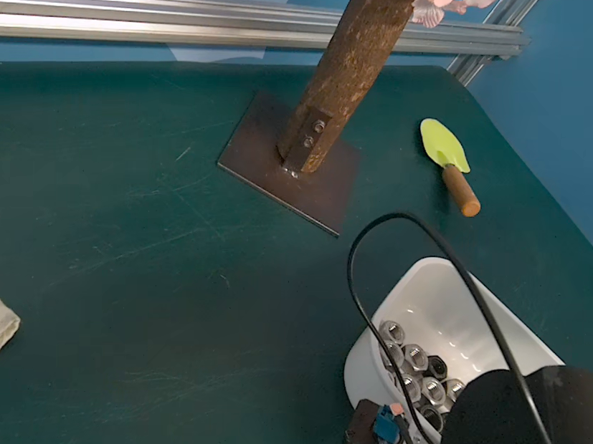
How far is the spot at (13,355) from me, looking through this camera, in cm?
28.7
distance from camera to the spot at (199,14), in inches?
17.2
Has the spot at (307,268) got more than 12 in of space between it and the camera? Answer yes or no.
yes
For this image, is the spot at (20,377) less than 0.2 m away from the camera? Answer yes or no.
no
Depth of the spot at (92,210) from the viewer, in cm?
36.6
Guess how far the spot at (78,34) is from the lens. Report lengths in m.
0.379
